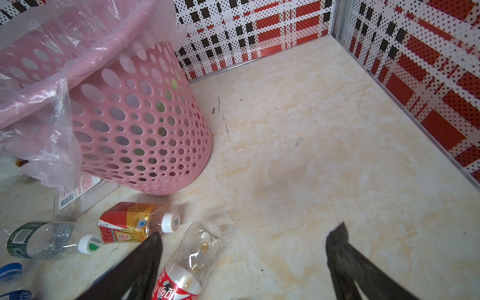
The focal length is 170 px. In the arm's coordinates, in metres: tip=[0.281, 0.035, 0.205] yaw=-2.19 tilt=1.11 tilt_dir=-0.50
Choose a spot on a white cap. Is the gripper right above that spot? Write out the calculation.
White cap: at (170, 221)
Where the gripper would land: (273, 266)
Offset right in the picture ~ -0.164 m
Offset up in the picture ~ 0.060 m
Picture right, in the arm's axes = (cos(yaw), sin(yaw)) = (cos(-2.19), sin(-2.19)) = (-0.580, -0.814)
Picture up, in the arm's axes = (-sin(yaw), cos(yaw)) = (0.814, -0.580)
Move = offset right * picture right + offset up * picture up = -0.164 * (-0.580, -0.814) + 0.060 * (0.814, -0.580) = (0.144, 0.099) m
Goal = tip + move = (0.281, 0.035) + (0.144, 0.099) = (0.425, 0.134) m
Length of the move = sqrt(0.144**2 + 0.099**2) = 0.175 m
Lined up (within 0.02 m)? 0.175 >= 0.02, so no
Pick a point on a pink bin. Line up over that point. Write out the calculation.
Pink bin: at (142, 131)
Where the gripper would land: (273, 266)
Offset right in the picture ~ -0.140 m
Offset up in the picture ~ 0.130 m
Picture right, in the arm's axes = (cos(yaw), sin(yaw)) = (cos(-2.19), sin(-2.19)) = (-0.580, -0.814)
Picture up, in the arm's axes = (-sin(yaw), cos(yaw)) = (0.814, -0.580)
Move = offset right * picture right + offset up * picture up = -0.140 * (-0.580, -0.814) + 0.130 * (0.814, -0.580) = (0.187, 0.039) m
Goal = tip + move = (0.281, 0.035) + (0.187, 0.039) = (0.468, 0.074) m
Length of the move = sqrt(0.187**2 + 0.039**2) = 0.191 m
Already lined up (within 0.02 m)? 0.191 >= 0.02, so no
